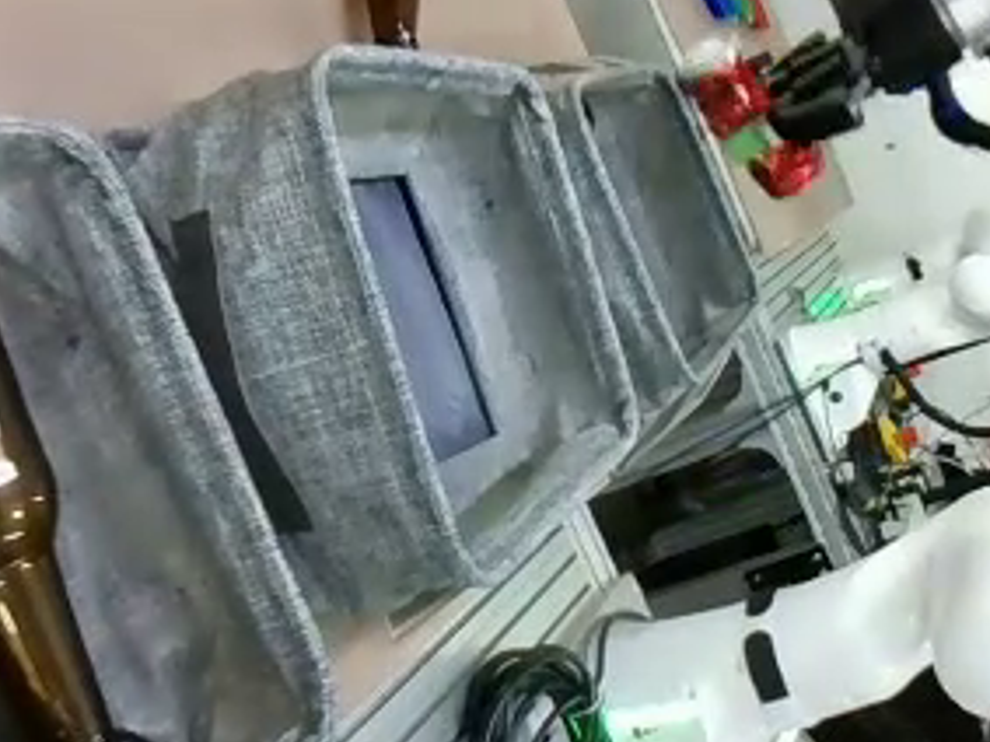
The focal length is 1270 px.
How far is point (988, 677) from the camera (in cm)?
85.6
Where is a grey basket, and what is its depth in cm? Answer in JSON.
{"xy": [250, 176], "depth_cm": 45.4}
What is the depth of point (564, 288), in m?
0.736
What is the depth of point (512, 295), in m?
0.738
